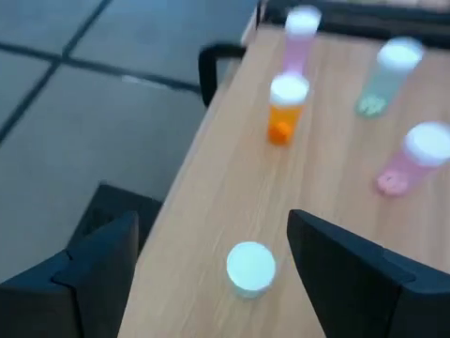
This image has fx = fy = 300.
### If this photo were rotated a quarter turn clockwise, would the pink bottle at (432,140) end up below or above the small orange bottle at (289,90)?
Below

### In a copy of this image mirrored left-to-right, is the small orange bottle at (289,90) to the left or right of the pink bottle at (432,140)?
Right

